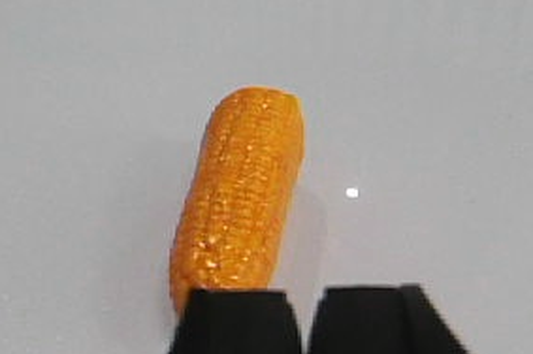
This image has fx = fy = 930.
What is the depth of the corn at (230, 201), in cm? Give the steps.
True span ≈ 3.9 cm
Edges: (189, 192), (286, 215)
Apparent span = √((286 − 189)² + (215 − 192)²) = 100 px
Distance from the camera = focal length × true span / apparent span = 930 × 3.9 / 100 = 36.3 cm
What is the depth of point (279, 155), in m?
0.376
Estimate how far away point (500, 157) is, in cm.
45.9
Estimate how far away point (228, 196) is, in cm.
34.7
